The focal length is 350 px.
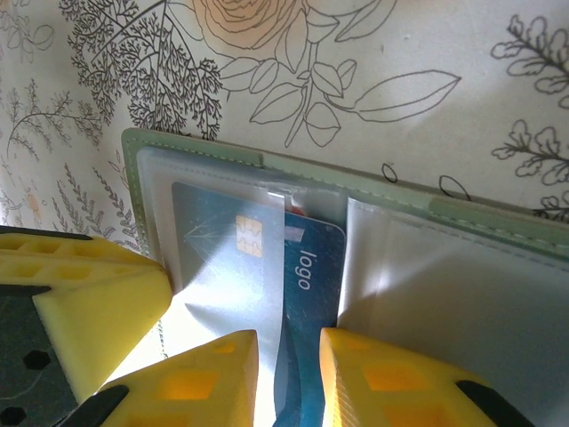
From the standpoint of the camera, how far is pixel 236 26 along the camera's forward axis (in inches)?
3.32

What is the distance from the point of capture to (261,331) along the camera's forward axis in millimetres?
113

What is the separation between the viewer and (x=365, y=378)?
6.6 centimetres

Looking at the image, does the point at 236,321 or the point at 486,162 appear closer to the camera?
the point at 486,162

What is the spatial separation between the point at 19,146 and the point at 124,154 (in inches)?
4.60

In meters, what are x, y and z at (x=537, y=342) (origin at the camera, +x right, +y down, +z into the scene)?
(0.049, 0.025, 0.067)

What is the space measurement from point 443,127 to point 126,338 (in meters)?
0.106

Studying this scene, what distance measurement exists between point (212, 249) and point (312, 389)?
54 mm

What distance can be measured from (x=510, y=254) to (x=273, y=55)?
66 mm

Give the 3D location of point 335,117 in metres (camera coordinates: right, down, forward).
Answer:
(0.011, -0.021, 0.077)

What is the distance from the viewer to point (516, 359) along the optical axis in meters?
0.070

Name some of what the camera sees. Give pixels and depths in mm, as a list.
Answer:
- grey-blue chip card (223, 250): 108 mm

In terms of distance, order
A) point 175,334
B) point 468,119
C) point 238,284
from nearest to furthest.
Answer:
1. point 468,119
2. point 238,284
3. point 175,334

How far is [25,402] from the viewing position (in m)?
0.093

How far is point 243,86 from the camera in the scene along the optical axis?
3.52 inches

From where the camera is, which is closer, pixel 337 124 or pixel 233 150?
pixel 337 124

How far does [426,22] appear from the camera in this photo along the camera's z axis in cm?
6.1

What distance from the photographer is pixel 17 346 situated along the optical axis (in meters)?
0.089
